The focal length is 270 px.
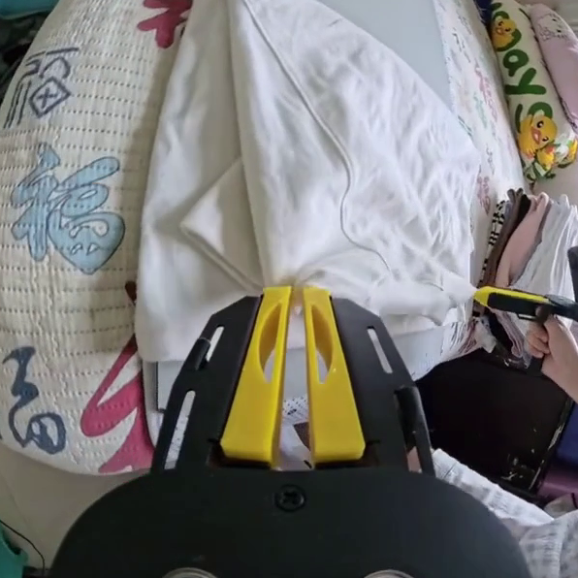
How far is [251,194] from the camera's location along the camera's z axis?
188mm

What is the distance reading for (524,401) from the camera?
0.882 metres

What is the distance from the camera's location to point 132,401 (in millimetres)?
182

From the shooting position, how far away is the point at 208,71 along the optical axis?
0.572 feet

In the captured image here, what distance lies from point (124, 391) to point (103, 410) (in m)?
0.024

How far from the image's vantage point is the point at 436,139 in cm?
33.1

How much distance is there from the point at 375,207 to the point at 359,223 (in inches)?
1.39

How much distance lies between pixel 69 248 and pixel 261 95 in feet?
0.586

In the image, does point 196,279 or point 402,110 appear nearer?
point 196,279

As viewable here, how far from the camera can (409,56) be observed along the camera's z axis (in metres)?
0.345

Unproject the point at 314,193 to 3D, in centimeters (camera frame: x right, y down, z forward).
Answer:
(2.0, -7.7, 21.1)

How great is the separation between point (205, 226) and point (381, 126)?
23.2cm

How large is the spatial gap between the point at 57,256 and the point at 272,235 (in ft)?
0.510

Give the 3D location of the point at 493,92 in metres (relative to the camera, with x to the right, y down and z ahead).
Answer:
(0.802, -0.779, 0.717)

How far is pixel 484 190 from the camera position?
0.592m

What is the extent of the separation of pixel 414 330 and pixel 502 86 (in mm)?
1471

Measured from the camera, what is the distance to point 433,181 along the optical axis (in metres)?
0.342

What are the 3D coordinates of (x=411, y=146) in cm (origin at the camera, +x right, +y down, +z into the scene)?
(15.6, -18.2, 30.0)

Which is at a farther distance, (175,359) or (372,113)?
(372,113)

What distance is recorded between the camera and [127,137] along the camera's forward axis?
6.52 inches

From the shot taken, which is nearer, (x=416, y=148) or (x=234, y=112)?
(x=234, y=112)
